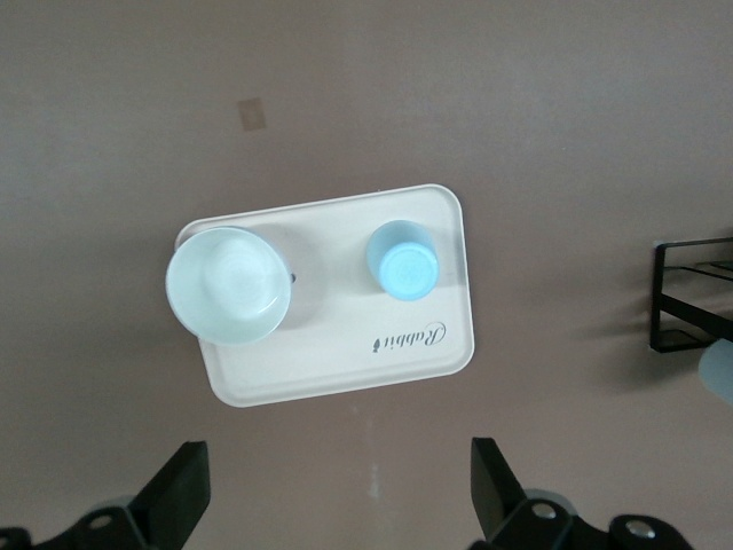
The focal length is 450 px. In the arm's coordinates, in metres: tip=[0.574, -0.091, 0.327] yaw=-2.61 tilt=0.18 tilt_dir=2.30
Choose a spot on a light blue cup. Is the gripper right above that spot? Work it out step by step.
Light blue cup: pixel (401, 251)
Where the gripper would land: (349, 256)
Gap right in the picture: about 0.049 m
Gap up in the picture: about 0.021 m
Picture right, in the arm's axes = (cos(yaw), sin(yaw)) = (cos(-2.61), sin(-2.61)) = (-0.862, -0.507)
Picture up, in the arm's axes = (-sin(yaw), cos(yaw)) = (0.507, -0.862)
Move = gap right * picture right + gap up * picture up = 0.049 * (-0.862, -0.507) + 0.021 * (0.507, -0.862) = (-0.032, -0.043) m
Target = tip + move = (0.574, -0.091) + (-0.032, -0.043) = (0.542, -0.134) m
Distance to move = sqrt((-0.032)^2 + (-0.043)^2) = 0.054 m
Lined up (within 0.02 m)? 0.054 >= 0.02, so no
